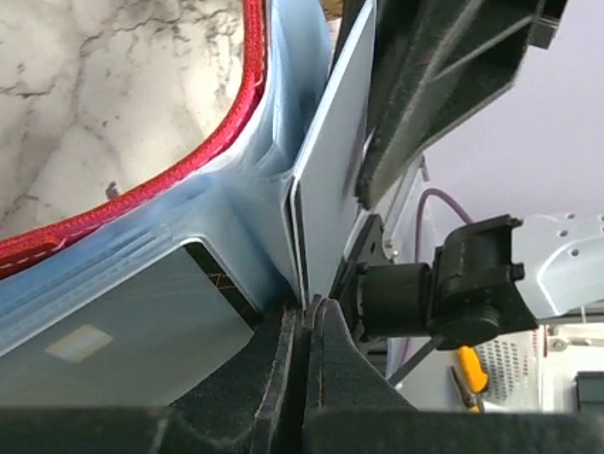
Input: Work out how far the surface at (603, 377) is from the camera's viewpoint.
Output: ~2.536 metres
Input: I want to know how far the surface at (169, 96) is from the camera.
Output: ~0.290 metres
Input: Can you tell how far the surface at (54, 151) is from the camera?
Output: ~0.223 metres
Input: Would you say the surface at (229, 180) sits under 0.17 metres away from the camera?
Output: yes
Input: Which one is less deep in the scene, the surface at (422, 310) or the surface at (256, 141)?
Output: the surface at (256, 141)
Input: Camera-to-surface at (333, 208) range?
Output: ~0.146 metres
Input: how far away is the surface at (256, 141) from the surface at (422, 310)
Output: ~0.349 metres
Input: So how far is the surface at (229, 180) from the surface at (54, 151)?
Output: ~0.141 metres
